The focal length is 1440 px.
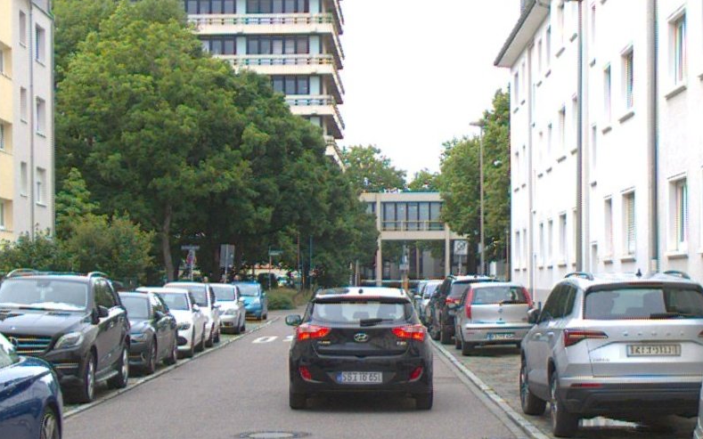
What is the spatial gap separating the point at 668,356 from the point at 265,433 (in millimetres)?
4153

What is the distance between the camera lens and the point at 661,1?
29918 mm

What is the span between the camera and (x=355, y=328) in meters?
17.0

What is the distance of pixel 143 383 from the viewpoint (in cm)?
2384

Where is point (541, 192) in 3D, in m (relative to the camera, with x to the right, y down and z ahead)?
(6.70, -0.89, 50.60)

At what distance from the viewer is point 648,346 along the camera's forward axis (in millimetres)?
13817

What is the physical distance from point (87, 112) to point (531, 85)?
106ft

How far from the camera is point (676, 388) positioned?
44.8 ft

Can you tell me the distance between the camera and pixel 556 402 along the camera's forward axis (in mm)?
14621

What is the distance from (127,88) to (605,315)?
61.1m

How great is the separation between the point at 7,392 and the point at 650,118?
22381mm

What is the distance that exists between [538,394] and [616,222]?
714 inches

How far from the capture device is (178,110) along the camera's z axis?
74.4 meters

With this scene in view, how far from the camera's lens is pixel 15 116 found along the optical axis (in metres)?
54.6

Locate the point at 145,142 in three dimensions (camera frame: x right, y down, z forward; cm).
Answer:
(-1050, -376, 7388)

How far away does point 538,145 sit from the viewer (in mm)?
51281

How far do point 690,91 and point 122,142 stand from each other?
1952 inches

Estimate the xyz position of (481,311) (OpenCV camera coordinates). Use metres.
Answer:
(2.74, 1.84, 30.11)
